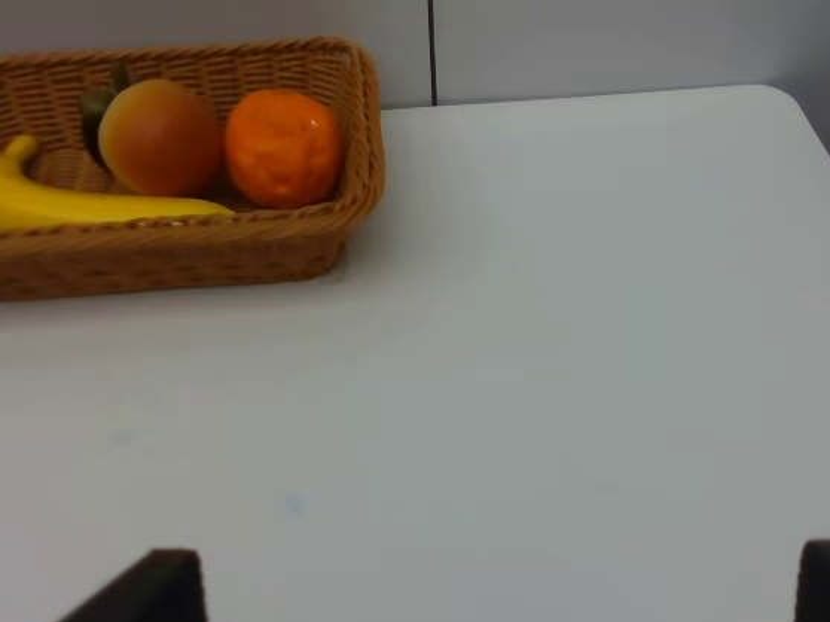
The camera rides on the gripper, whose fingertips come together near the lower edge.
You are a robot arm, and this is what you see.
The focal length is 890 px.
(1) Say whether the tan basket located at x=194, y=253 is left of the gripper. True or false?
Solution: true
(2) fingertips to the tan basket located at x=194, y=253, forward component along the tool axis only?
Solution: 14.2 inches in the pointing direction.
